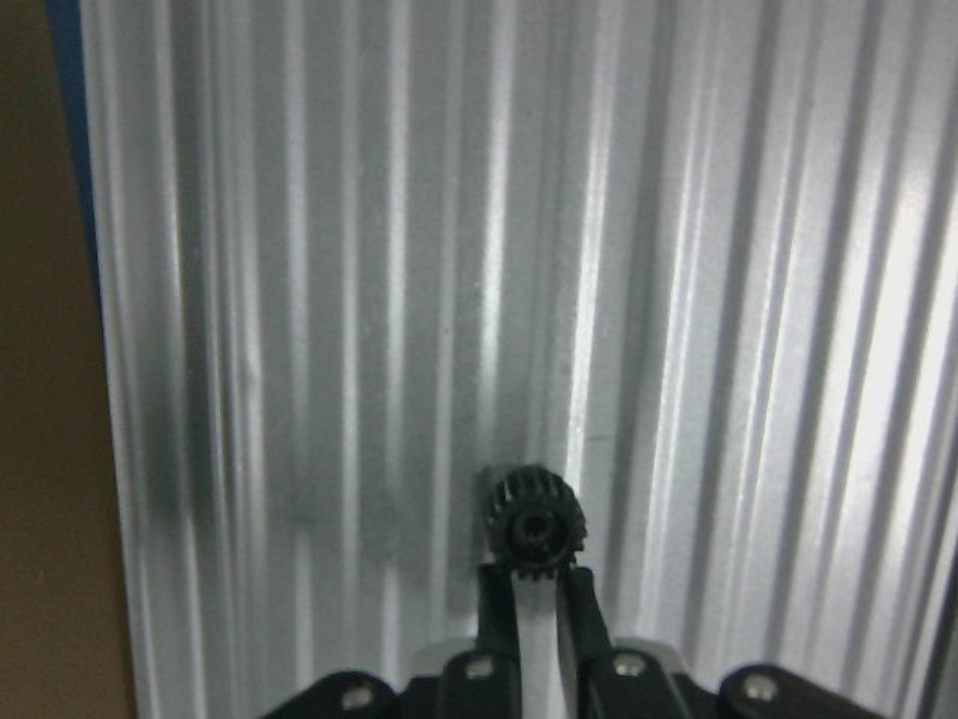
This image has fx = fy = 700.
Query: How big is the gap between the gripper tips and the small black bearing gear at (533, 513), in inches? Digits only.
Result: 1.1
